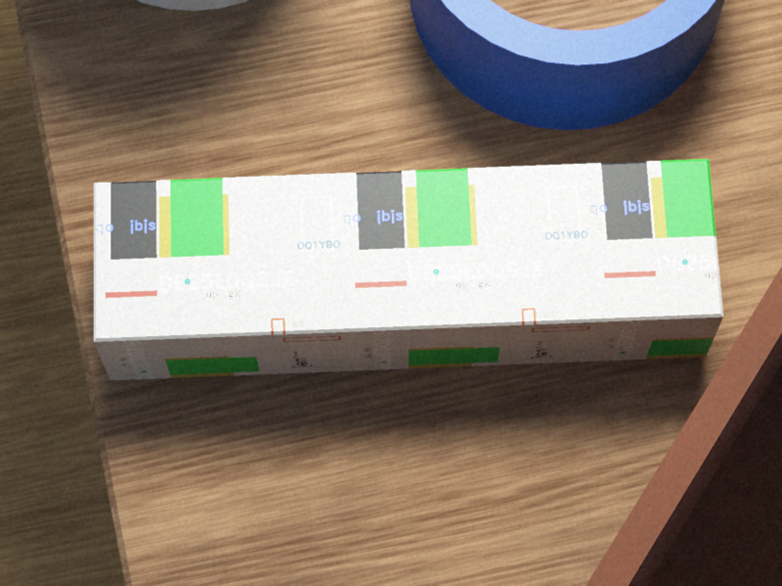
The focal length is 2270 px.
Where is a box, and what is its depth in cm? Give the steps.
Location: (405, 270)
Endpoints: (93, 282), (718, 257)
Size in pixels = sqrt((718 - 93)^2 + (282 - 257)^2) = 625 px
True size ≈ 17.4 cm
Depth = focal length * true size / size in pixels = 2270 * 17.4 / 625 = 63.2 cm
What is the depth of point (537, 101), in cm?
67.0
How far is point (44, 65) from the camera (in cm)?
69.6
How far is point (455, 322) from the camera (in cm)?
62.7
